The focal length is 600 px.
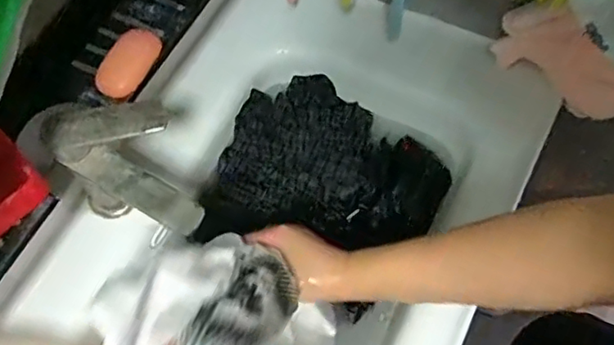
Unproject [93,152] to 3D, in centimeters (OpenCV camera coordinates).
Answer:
(-21.2, -2.0, 59.6)

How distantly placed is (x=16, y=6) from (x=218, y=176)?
408 millimetres

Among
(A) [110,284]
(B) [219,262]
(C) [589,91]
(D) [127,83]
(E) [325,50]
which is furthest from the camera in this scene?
(E) [325,50]

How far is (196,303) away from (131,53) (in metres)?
0.327

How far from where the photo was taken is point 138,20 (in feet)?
2.175

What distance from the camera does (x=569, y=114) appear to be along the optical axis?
2.408 feet

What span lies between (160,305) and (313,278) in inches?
7.54

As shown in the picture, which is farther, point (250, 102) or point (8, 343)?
point (250, 102)

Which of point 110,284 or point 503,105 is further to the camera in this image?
point 503,105

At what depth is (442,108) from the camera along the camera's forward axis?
30.39 inches

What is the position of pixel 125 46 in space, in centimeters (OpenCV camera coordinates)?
(-18.7, -13.0, 61.8)

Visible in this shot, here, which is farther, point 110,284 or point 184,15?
point 184,15

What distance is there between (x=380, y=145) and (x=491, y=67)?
16.5 centimetres

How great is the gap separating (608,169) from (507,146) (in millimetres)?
126

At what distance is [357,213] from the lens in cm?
75.0

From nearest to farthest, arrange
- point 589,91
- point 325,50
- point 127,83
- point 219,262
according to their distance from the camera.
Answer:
point 219,262 → point 127,83 → point 589,91 → point 325,50

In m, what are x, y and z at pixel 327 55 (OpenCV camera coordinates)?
(0.028, -0.157, 0.800)

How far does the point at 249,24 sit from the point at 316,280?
42.8cm

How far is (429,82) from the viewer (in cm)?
76.0

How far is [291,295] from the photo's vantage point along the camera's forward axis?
495 mm

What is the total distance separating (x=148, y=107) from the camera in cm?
58.2

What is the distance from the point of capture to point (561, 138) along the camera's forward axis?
0.758 metres

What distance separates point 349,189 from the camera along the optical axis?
2.449 feet
